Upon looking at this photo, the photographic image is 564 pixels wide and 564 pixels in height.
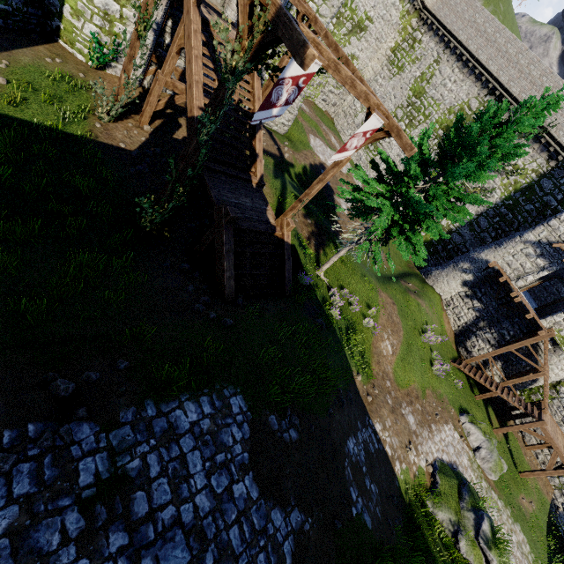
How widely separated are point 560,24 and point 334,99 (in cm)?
9744

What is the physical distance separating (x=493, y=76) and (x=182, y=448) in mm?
35741

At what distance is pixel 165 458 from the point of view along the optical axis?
469 centimetres

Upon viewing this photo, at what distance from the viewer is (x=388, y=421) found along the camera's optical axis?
43.3ft

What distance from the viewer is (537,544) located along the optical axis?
1703 cm

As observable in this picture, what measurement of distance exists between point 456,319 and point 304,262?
61.7ft

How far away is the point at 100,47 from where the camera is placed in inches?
491

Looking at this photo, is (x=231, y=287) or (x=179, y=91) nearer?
(x=231, y=287)

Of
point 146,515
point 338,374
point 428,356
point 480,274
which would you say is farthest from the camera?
point 480,274

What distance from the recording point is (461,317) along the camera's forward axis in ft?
82.4

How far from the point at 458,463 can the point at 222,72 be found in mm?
21277

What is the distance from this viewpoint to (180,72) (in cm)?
1477

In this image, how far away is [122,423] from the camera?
15.4 feet

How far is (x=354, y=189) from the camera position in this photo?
13.1 m

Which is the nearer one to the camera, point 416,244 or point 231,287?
point 231,287

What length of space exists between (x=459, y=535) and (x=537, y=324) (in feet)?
57.3

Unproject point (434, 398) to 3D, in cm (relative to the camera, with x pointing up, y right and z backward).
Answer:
(-750, 983, -1812)

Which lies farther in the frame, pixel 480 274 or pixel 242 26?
pixel 480 274

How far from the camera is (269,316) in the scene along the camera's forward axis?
9.71 m

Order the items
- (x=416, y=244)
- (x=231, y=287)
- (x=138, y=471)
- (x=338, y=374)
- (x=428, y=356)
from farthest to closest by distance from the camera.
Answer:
1. (x=428, y=356)
2. (x=416, y=244)
3. (x=338, y=374)
4. (x=231, y=287)
5. (x=138, y=471)

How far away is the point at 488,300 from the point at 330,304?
18.9 metres

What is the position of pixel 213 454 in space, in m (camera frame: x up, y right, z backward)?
(-3.20, -1.27, -5.23)

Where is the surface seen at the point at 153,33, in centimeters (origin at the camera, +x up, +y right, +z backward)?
(1112, -573, -1259)
